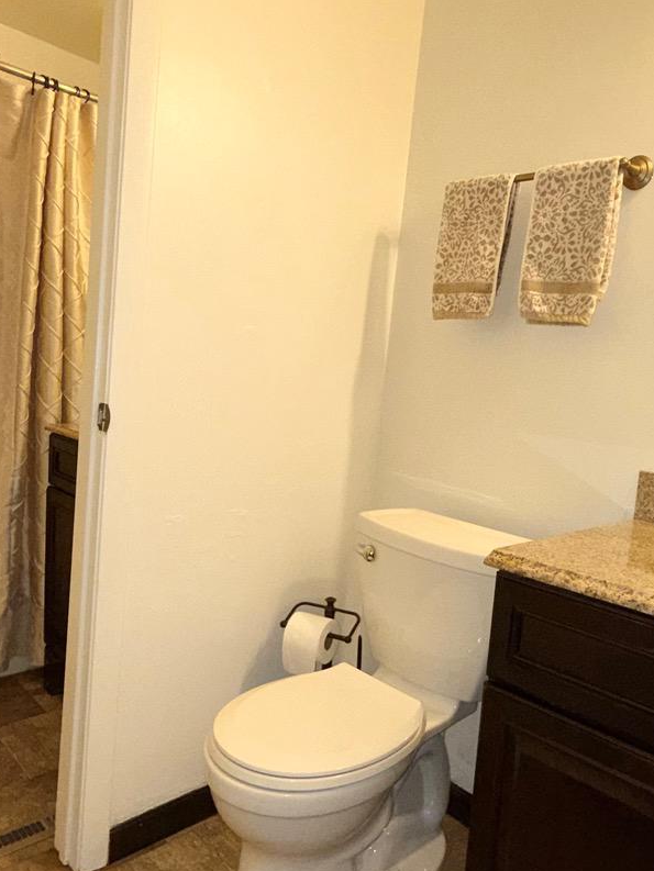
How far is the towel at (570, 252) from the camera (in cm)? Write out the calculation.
Opposite edges: (582, 161), (558, 326)
Real size ≈ 35.6 cm
Size in pixels = √((582 − 558)² + (326 − 161)²) = 167 px
Focal length ≈ 680 px
Depth = focal length × real size / size in pixels = 680 × 35.6 / 167 = 145.0 cm
